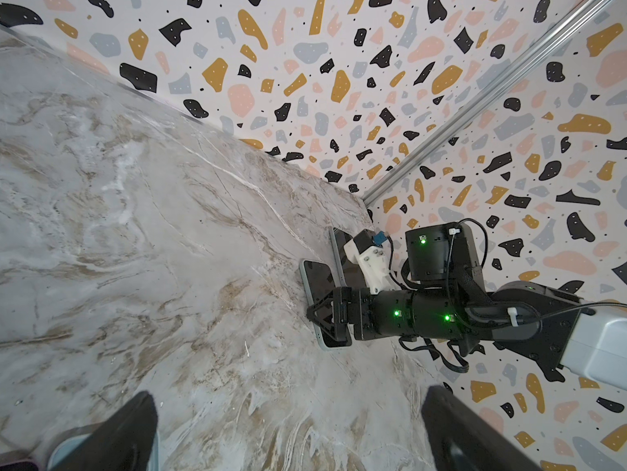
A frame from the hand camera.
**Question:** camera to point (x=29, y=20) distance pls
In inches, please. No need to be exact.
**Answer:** Roughly 14in.

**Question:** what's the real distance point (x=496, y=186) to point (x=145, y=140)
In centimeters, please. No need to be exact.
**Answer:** Roughly 75cm.

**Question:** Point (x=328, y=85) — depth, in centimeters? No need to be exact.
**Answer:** Roughly 59cm.

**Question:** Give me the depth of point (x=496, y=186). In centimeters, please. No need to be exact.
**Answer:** Roughly 70cm.

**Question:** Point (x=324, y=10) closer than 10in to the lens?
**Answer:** Nope.

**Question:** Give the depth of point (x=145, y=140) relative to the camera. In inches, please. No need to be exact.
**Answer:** Roughly 16in.

